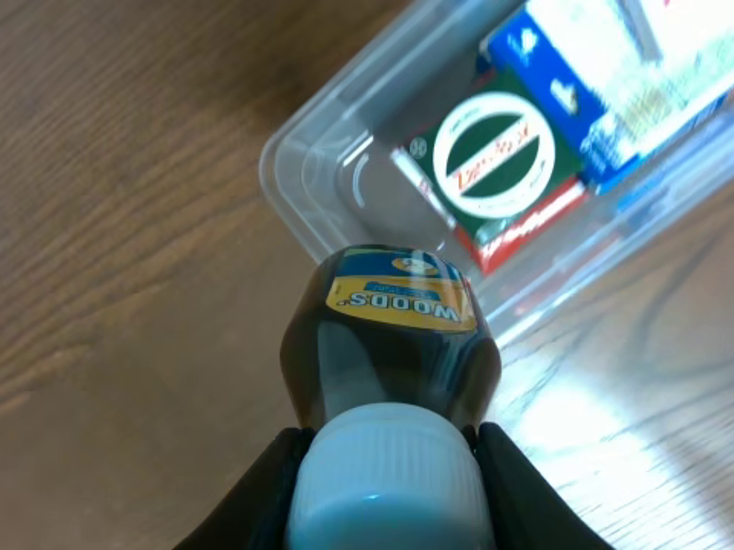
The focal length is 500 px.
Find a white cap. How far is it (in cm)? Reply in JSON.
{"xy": [389, 488], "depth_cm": 6.8}
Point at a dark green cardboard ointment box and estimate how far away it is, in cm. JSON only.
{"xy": [490, 165], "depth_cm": 24.0}
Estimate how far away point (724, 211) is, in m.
0.29
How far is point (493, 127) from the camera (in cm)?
23.7
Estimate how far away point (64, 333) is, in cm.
34.4
